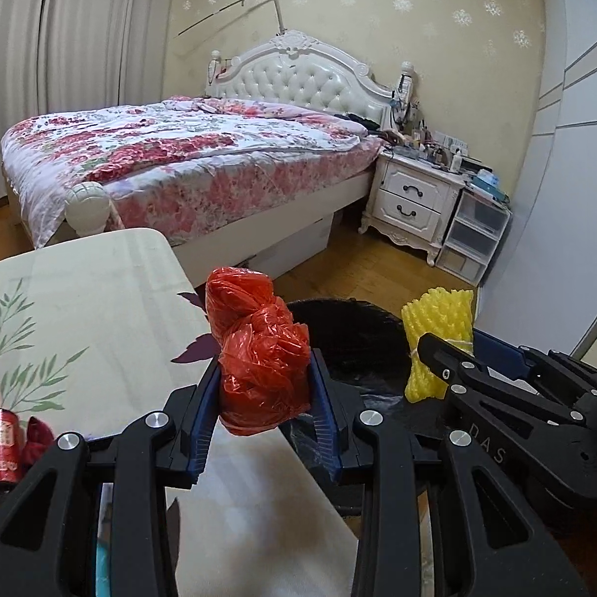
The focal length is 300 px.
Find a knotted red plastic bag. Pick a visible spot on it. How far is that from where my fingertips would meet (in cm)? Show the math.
Where the fingertips would meet: pixel (263, 366), depth ~ 13.1 cm
Knotted red plastic bag: pixel (259, 356), depth ~ 10.2 cm
Ahead = object depth - fingertip depth = 10.2 - 13.1 = -2.9 cm
Right of the fingertips ~ -0.1 cm
Down from the fingertips ~ -1.1 cm
Total distance = sqrt(ahead**2 + right**2 + down**2) = sqrt((-2.9)**2 + (-0.1)**2 + (-1.1)**2) = 3.1 cm
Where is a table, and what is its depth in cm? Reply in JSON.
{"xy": [74, 292], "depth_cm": 25.3}
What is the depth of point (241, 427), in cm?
10.5
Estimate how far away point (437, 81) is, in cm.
142.2
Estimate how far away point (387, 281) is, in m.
1.460
